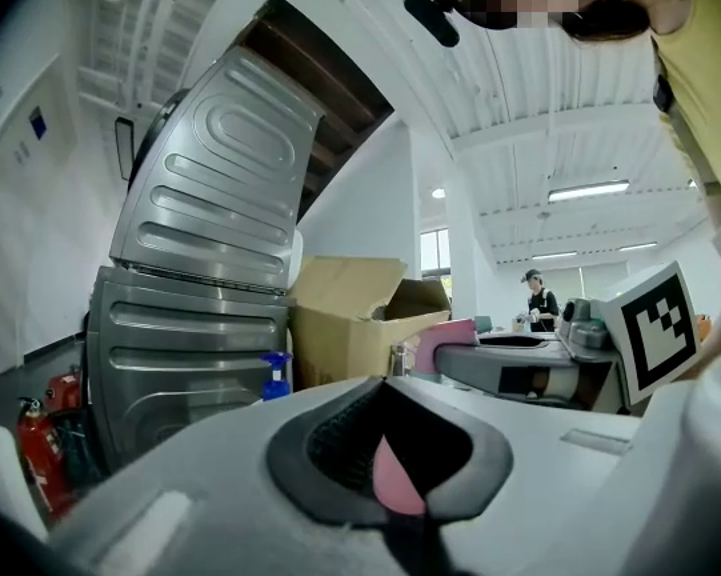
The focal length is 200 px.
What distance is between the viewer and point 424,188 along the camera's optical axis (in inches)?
95.05

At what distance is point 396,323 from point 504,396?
0.448 metres

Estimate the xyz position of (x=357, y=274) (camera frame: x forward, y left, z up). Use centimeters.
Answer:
(68.1, 1.0, 4.8)

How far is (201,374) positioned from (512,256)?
16.558 ft

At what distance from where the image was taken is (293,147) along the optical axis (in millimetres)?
615

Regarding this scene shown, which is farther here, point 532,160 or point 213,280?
point 532,160

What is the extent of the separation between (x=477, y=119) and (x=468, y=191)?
2.535 feet

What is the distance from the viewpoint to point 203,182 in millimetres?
406

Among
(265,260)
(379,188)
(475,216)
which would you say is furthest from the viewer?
(475,216)

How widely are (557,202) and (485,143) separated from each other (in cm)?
169.6

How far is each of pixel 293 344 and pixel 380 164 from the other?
1490mm

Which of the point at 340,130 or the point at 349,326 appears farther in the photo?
the point at 340,130

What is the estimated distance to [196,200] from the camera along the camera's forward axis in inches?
15.72

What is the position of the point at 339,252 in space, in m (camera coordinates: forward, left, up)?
(1.603, 0.174, 0.285)

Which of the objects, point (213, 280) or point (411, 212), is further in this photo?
point (411, 212)

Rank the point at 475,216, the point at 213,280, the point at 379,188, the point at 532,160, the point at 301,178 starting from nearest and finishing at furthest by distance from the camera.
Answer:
the point at 213,280
the point at 301,178
the point at 379,188
the point at 532,160
the point at 475,216

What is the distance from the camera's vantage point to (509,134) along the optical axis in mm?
1269

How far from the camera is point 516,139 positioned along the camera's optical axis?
49.77 inches

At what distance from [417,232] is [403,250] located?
0.158 metres

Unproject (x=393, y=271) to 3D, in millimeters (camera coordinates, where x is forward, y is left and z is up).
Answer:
(615, -103, 52)

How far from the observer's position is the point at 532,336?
13.9 cm

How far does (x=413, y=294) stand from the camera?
86.7 cm

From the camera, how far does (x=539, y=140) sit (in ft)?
4.317
